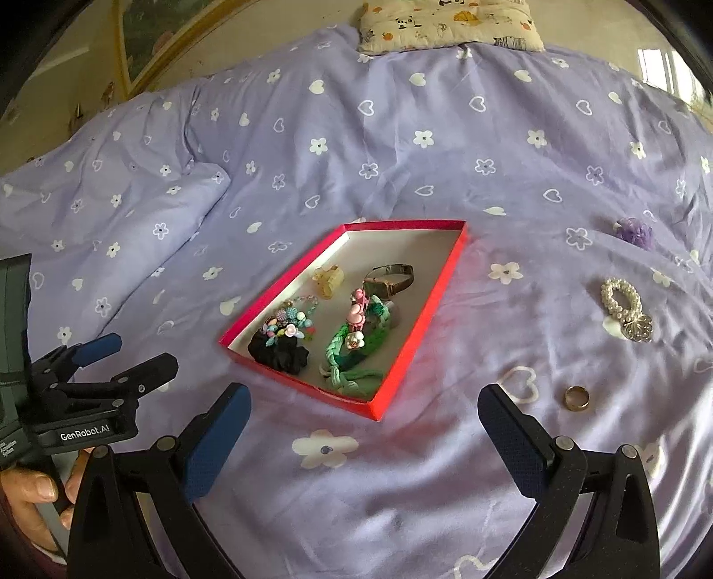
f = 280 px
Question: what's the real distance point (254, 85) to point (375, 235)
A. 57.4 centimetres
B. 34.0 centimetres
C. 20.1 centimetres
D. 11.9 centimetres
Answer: A

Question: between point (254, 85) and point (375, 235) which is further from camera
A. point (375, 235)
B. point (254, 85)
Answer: B

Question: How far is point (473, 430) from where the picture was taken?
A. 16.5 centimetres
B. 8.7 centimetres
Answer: A

